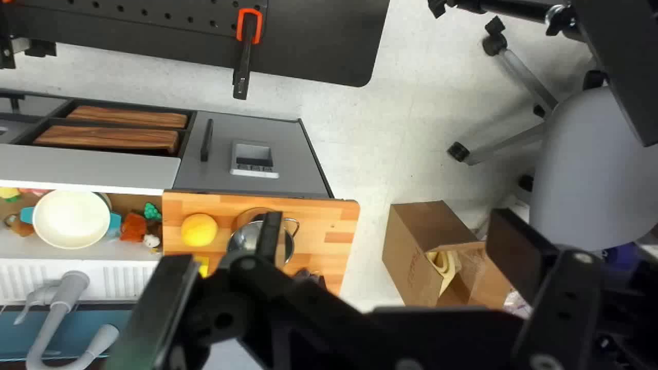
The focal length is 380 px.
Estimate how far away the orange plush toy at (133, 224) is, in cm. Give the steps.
Real size: about 5.7 cm
Opposite edges: (132, 241), (135, 214)
Size in pixels = sqrt((135 - 132)^2 + (241 - 214)^2) = 27 px
Depth = focal length * real size / size in pixels = 380 * 5.7 / 27 = 80.2 cm
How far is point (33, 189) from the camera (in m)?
0.703
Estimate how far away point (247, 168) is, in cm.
84.4
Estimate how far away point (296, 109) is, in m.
1.253
